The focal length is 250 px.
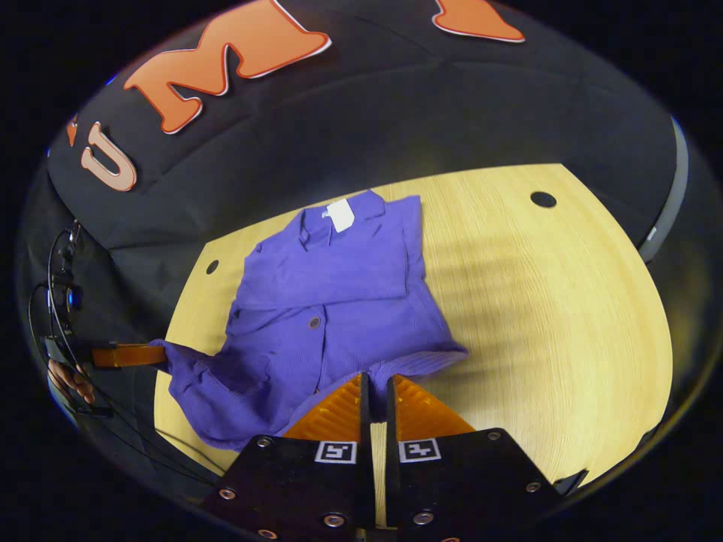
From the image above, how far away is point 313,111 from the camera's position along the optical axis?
0.309 metres

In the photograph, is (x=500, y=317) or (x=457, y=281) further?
(x=457, y=281)

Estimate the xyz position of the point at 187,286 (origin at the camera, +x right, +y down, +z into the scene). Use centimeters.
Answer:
(-54.7, 4.9, 61.1)

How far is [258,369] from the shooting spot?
315 mm

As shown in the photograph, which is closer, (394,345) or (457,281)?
(394,345)

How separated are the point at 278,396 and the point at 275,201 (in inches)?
19.25

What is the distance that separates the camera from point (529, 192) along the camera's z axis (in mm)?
376

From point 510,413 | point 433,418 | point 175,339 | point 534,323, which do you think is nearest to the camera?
point 433,418

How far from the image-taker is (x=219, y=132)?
12.26 inches

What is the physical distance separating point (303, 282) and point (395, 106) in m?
0.371

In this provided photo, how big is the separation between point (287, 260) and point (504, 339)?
1.279 feet

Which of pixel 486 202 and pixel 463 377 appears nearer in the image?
pixel 463 377

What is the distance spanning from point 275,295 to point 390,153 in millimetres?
371

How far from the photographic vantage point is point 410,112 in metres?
0.319

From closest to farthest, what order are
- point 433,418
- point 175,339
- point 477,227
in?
point 433,418 < point 477,227 < point 175,339

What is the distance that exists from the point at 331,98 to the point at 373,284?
344 mm

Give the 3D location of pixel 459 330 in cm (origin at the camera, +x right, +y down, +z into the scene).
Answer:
(12.3, 8.4, 27.7)

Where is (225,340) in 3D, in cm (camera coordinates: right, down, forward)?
(-25.8, 14.6, 38.3)

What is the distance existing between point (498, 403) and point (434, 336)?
0.415ft

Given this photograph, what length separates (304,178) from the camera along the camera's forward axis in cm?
48.4

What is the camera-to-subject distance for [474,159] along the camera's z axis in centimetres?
42.2

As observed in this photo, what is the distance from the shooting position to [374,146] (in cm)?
40.3

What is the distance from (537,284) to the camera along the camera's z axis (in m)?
0.270
